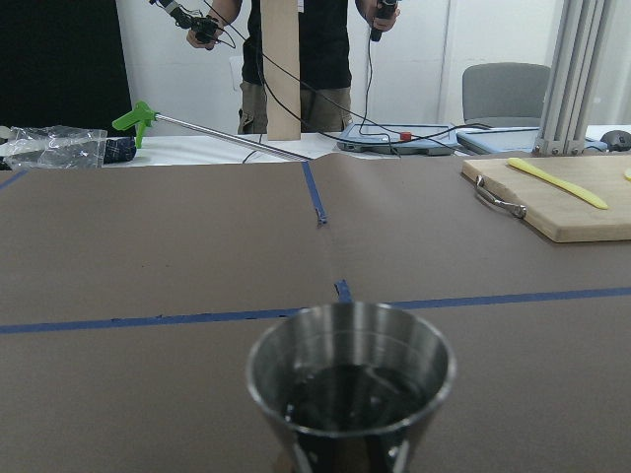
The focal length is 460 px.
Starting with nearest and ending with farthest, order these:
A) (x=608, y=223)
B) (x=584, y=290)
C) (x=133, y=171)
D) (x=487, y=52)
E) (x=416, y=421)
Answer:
(x=416, y=421) → (x=584, y=290) → (x=608, y=223) → (x=133, y=171) → (x=487, y=52)

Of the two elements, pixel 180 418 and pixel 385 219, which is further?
pixel 385 219

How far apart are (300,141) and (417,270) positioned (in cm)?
93.7

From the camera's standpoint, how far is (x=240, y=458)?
0.222 m

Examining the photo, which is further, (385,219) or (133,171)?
(133,171)

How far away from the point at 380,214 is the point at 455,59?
232.2cm

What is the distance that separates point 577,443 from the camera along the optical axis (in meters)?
0.228

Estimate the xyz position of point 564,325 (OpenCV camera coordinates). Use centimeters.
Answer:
(17.3, 6.0, 31.8)

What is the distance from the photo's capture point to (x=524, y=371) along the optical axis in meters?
0.277

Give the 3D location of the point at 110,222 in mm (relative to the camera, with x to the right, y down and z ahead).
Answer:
(-219, -18, 489)

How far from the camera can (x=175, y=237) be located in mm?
454

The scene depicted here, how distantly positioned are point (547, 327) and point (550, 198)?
0.225 metres

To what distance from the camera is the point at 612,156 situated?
0.653 m

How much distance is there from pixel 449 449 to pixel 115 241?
1.165 feet

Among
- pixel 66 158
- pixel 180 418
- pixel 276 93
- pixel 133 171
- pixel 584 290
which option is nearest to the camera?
pixel 180 418

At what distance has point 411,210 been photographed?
1.690 feet

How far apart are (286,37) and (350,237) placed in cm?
89.3

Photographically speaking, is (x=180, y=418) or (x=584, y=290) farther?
(x=584, y=290)

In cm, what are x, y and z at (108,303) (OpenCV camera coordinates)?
(-15.8, 4.9, 34.9)

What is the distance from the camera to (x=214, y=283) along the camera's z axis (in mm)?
373

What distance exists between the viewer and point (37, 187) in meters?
0.595

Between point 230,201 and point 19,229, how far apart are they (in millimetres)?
220

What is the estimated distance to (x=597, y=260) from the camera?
1.323ft
